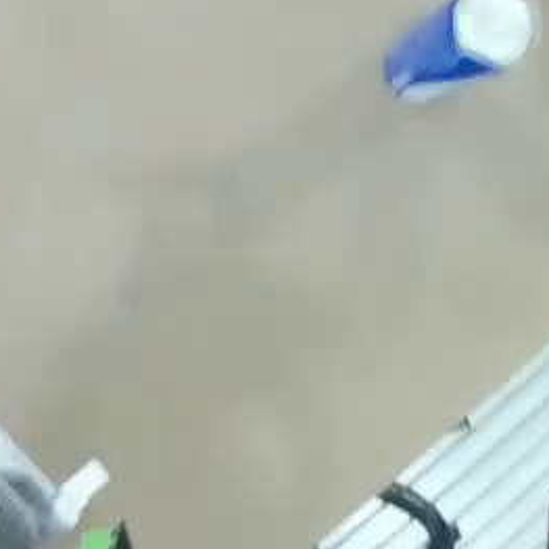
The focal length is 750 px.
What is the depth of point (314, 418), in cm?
51.1
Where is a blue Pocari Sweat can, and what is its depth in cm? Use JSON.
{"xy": [483, 30], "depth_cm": 38.2}
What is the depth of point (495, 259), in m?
0.527
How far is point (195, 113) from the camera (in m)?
0.473
